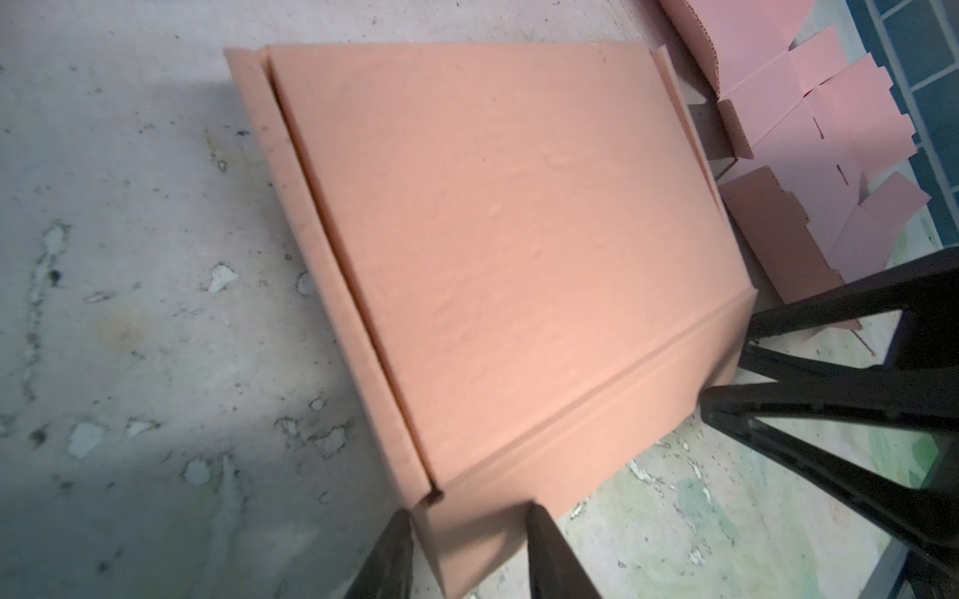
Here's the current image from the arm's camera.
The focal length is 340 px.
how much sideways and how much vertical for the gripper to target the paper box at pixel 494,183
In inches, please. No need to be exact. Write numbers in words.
zero inches right, three inches up

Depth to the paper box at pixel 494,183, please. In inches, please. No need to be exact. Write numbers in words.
four inches

